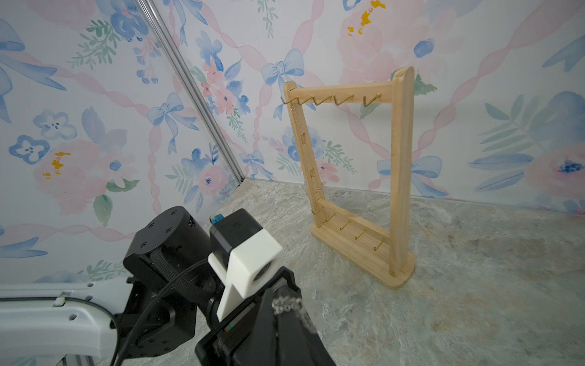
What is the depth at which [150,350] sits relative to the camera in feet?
0.744

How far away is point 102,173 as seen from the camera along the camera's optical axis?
0.603 meters

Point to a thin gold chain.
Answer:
[299,133]

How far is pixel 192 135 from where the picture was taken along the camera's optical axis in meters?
0.817

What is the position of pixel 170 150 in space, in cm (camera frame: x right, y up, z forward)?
(-40.2, 11.3, 75.3)

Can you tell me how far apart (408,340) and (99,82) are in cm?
92.2

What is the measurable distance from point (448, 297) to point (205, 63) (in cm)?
85.8

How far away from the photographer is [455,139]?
0.443 meters

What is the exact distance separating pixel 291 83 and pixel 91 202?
0.639 meters

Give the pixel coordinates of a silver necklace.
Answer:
[286,304]

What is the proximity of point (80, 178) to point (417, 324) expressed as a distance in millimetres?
853

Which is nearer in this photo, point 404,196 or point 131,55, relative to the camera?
point 404,196

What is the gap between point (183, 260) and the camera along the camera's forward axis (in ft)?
0.649

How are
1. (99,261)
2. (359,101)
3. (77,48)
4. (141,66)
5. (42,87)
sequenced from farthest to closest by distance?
(141,66)
(99,261)
(77,48)
(42,87)
(359,101)

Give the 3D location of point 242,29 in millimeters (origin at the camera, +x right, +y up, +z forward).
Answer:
(-98, 387, 551)

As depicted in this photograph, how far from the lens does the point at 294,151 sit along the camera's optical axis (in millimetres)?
722

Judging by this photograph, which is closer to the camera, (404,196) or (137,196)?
(404,196)

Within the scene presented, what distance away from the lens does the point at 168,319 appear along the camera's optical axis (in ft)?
0.733

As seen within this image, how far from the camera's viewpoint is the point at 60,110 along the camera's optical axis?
521mm

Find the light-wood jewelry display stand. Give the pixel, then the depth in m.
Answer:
[399,177], 0.293 m
